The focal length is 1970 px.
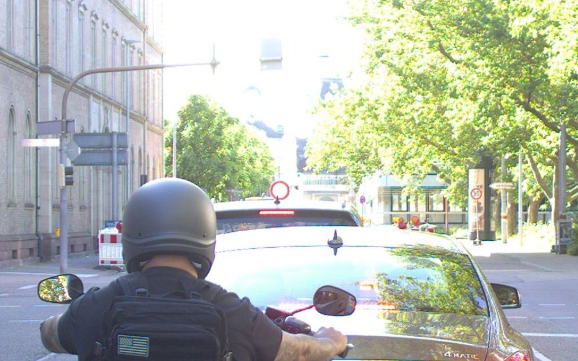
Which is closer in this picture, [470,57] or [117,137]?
[117,137]

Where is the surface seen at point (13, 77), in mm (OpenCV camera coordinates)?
(-7456, -2756, 53744)

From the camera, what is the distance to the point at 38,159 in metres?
57.6

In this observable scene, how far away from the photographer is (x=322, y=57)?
171 feet

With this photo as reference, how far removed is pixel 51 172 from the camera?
60272 millimetres

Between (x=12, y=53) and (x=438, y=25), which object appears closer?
(x=12, y=53)

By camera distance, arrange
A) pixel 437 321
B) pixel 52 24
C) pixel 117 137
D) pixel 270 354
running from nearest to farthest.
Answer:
pixel 270 354
pixel 437 321
pixel 52 24
pixel 117 137

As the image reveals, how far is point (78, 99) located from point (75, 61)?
49.7 inches

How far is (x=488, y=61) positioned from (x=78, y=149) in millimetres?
16544

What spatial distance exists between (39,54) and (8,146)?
9.62 meters

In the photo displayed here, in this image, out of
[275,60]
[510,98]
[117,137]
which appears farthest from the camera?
[510,98]

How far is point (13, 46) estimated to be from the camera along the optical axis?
174 feet

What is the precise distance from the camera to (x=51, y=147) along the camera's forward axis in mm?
60306

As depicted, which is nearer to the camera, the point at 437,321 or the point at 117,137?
the point at 437,321

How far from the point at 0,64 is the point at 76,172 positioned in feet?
40.5

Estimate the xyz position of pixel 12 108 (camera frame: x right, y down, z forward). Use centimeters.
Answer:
(-753, -193, 5406)

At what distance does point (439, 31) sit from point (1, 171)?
1147 inches

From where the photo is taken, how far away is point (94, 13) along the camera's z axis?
6827cm

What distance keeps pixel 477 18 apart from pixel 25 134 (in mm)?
21322

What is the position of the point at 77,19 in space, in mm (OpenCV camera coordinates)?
(-6808, -5177, 64091)

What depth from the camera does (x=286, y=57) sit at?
171 ft

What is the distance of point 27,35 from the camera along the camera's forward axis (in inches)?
2242

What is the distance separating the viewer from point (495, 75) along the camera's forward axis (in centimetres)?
7407
